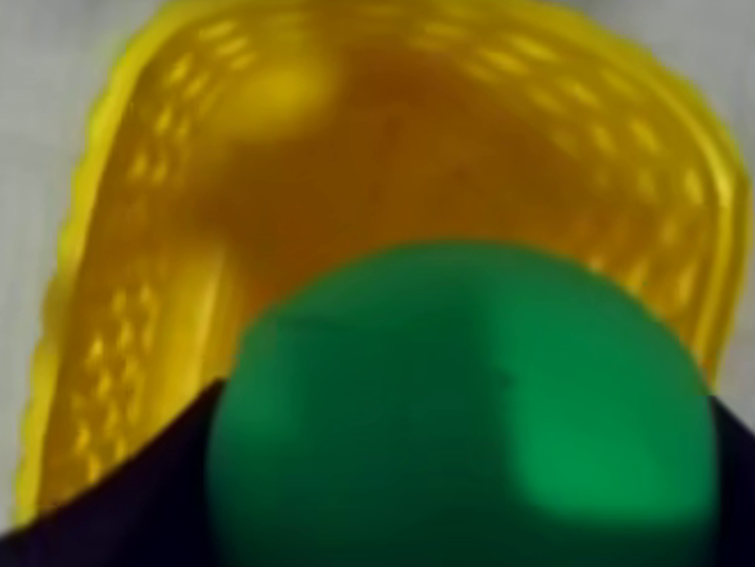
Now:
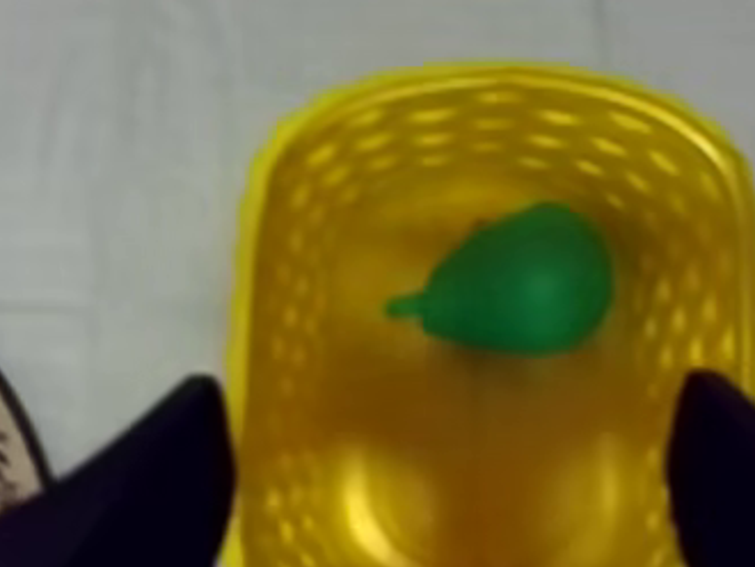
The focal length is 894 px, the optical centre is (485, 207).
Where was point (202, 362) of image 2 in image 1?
[27, 218]
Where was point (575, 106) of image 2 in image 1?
[559, 47]
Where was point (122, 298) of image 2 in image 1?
out of view
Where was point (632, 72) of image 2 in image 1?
out of view
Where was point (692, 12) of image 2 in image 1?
out of view
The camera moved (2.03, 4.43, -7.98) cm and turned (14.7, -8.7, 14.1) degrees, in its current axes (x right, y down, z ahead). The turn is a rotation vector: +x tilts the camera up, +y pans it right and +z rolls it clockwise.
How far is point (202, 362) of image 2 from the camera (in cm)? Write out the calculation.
Same point in image 1: (27, 218)
Lens distortion: too large to triangulate
Estimated depth ≈ 37.2 cm
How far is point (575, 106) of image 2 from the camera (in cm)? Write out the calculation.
Same point in image 1: (559, 47)
Lens distortion: small
With the camera's turn undone = (559, 47) rotated by (-14.7, 8.7, -14.1) degrees = (682, 245)
Shift in y = 245 − 106 = 139 px
Pixels from centre = 245 − 207 = 38 px
Depth = (focal length × move down − pixels from centre × move ahead) ÷ shift = (894 × 4.43 − 38 × (-7.98)) ÷ 139 = (3960.42 − (-303.24)) ÷ 139 = 4263.66 ÷ 139 = 30.7 cm
